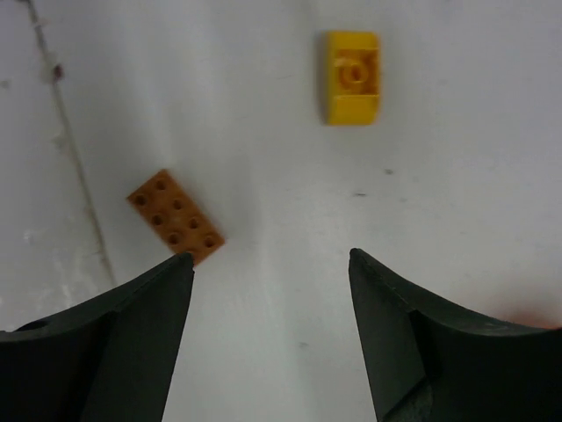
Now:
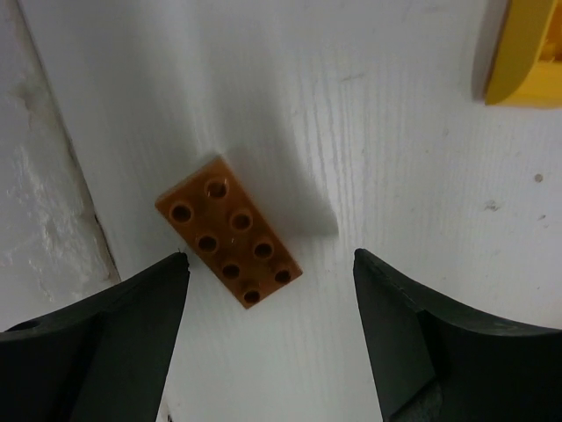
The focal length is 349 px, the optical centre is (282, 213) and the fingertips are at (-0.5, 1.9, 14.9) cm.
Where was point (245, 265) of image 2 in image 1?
[183, 235]
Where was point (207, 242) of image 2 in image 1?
[157, 219]
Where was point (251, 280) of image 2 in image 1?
[188, 247]
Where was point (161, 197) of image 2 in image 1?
[130, 193]
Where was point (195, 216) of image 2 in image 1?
[149, 203]
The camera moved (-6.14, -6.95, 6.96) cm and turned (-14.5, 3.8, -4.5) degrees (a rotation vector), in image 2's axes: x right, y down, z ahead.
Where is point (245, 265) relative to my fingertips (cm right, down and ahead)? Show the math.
In image 1: (183, 235)
Lens distortion: small
Corrected for the turn = (183, 235) rotated by (14.5, -3.8, 4.5) degrees = (157, 136)
Shift in y = 136 - 265 = -129 px
Pixels from centre = 136 - 213 = -77 px
Depth = (focal length * move down - pixels from centre * move ahead) / shift = (349 * (-6.95) - (-77) * 6.96) / (-129) = (-2425.55 - (-535.92)) / (-129) = -1889.63 / (-129) = 14.6 cm
Right of the camera = (x - centre x) * depth / focal length = (245 - 282) * 14.6 / 349 = -1.5 cm
Down from the camera = (y - centre y) * depth / focal length = (265 - 213) * 14.6 / 349 = 2.2 cm
Offset = (right, down, depth) - fingertips = (-1.5, 2.2, 14.6) - (-0.5, 1.9, 14.9) = (-1.0, 0.3, -0.3) cm
Is that point where the fingertips would close? yes
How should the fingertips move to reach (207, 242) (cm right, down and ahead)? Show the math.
In image 1: (157, 219)
Lens distortion: small
Corrected for the turn = (157, 219) rotated by (14.5, -3.8, 4.5) degrees = (129, 117)
Shift in y = 117 - 242 = -125 px
Pixels from centre = 117 - 213 = -96 px
Depth = (focal length * move down - pixels from centre * move ahead) / shift = (349 * (-6.95) - (-96) * 6.96) / (-125) = (-2425.55 - (-668.16)) / (-125) = -1757.39 / (-125) = 14.1 cm
Right of the camera = (x - centre x) * depth / focal length = (207 - 282) * 14.1 / 349 = -3.0 cm
Down from the camera = (y - centre y) * depth / focal length = (242 - 213) * 14.1 / 349 = 1.2 cm
Offset = (right, down, depth) - fingertips = (-3.0, 1.2, 14.1) - (-0.5, 1.9, 14.9) = (-2.5, -0.7, -0.8) cm
Is that point where the fingertips would close? maybe
